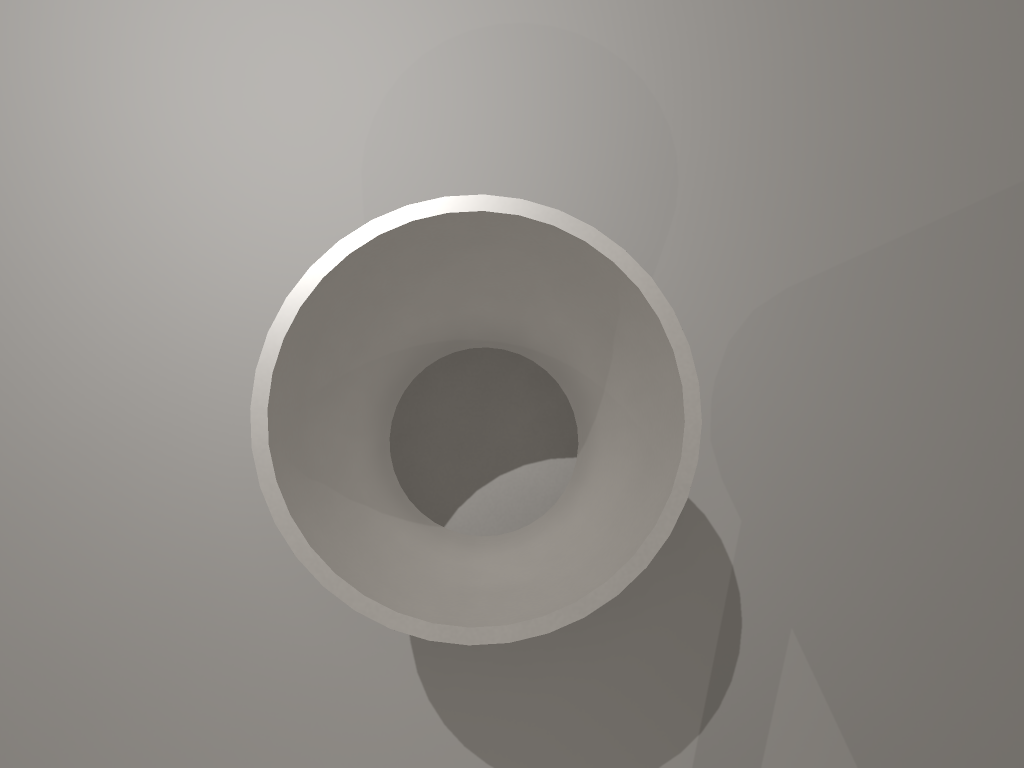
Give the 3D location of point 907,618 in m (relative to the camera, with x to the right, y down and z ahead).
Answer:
(0.103, 0.061, 0.294)

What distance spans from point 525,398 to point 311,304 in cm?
10.2

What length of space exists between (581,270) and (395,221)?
37 millimetres

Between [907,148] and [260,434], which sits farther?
[907,148]

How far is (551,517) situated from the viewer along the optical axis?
0.919ft

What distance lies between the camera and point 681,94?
307mm

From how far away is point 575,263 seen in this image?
8.35 inches

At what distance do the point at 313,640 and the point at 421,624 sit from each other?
108 mm

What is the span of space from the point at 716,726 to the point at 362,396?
0.13 meters

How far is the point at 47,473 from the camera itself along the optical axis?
0.29m

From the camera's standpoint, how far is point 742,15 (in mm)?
309

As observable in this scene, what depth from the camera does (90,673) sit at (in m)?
0.29

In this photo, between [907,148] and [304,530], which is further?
[907,148]

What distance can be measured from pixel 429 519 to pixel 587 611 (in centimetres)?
10.3

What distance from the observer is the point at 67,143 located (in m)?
0.30

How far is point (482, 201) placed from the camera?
20.0 cm

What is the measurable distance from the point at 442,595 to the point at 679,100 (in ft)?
0.53

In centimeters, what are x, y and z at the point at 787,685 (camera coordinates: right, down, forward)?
(7.2, 7.8, 29.2)

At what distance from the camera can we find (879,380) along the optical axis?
0.30 metres

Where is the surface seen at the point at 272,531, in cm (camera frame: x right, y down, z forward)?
(-6.3, 3.9, 29.4)
